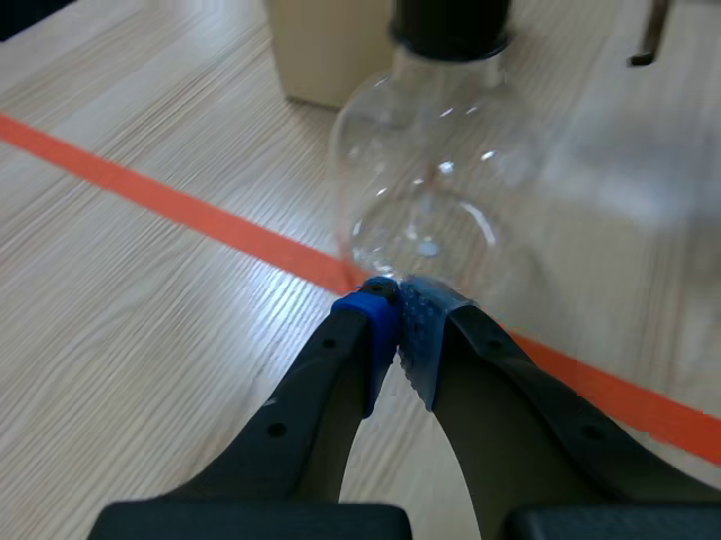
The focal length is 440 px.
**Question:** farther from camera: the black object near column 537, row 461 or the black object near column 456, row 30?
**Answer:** the black object near column 456, row 30

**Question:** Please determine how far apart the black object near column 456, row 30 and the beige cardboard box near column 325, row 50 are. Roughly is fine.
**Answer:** 7 inches

